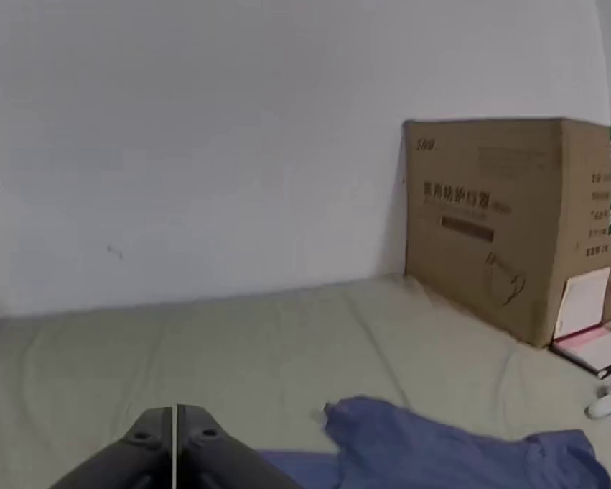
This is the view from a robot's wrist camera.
<question>What is the distance between the camera and pixel x=79, y=201? Round it.</question>
<answer>approx. 0.97 meters</answer>
<question>what's the real distance pixel x=478, y=309 to pixel x=31, y=321
Round it.</question>
<answer>approx. 1.22 meters</answer>
<question>How much distance separates the camera from pixel x=472, y=454? Round it.</question>
<answer>approx. 0.54 meters</answer>
<question>In this photo, does pixel x=45, y=138 lie less than 0.4 meters from the point the shot was taken from? (yes/no)</question>
<answer>no</answer>
